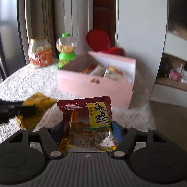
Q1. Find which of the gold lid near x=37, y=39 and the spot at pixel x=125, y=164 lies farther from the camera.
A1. gold lid near x=37, y=39

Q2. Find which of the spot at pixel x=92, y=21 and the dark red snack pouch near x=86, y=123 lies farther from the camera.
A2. spot at pixel x=92, y=21

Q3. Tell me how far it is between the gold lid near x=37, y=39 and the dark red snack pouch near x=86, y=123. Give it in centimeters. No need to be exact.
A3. 46

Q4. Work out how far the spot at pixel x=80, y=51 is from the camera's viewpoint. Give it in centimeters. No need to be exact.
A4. 84

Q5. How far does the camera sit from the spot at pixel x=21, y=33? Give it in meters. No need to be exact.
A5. 0.56

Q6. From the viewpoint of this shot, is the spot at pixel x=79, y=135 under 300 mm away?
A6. Yes.

